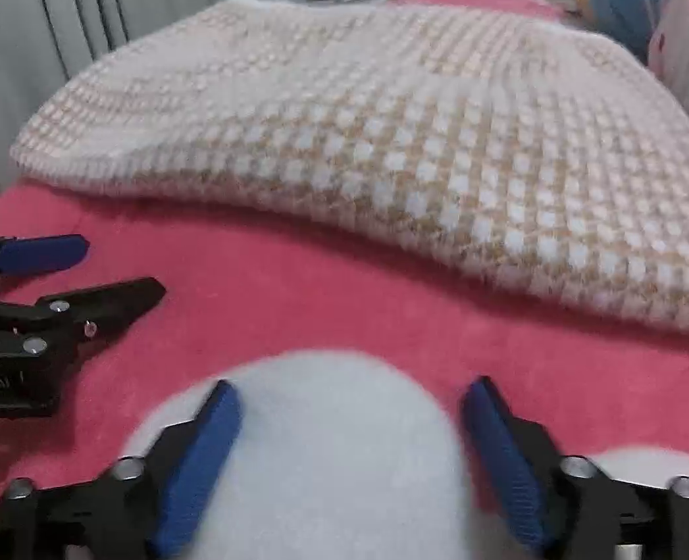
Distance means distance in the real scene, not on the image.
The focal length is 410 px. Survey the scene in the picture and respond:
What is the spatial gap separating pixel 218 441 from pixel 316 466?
0.090ft

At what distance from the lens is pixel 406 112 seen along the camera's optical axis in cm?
15.0

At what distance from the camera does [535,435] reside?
8.0 cm

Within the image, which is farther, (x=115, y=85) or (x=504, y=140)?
(x=115, y=85)

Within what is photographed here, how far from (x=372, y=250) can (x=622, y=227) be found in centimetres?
9.9

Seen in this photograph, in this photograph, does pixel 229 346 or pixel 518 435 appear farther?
pixel 229 346

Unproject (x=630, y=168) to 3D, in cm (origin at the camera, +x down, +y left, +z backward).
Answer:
(-5.3, -13.1, -14.4)

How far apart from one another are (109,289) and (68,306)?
0.026 m

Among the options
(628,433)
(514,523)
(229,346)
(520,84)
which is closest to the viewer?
(514,523)

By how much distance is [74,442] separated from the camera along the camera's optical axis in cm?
10.8

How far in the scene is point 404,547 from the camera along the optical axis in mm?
84

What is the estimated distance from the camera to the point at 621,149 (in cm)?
15.0

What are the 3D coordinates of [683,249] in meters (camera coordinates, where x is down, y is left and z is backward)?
(-0.014, -0.130, -0.112)

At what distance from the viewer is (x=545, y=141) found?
0.487 ft

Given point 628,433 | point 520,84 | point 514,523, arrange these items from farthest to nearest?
1. point 520,84
2. point 628,433
3. point 514,523

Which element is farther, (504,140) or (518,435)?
(504,140)

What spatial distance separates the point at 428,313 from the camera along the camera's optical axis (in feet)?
0.434

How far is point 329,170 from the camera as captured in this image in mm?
143

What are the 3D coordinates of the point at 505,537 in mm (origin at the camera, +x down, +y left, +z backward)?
(68, -42, -83)

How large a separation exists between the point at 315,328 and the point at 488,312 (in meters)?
0.060

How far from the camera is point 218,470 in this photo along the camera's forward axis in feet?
0.297

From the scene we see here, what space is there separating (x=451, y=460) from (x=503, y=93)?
16.7 centimetres

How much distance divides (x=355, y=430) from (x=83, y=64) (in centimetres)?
197.3
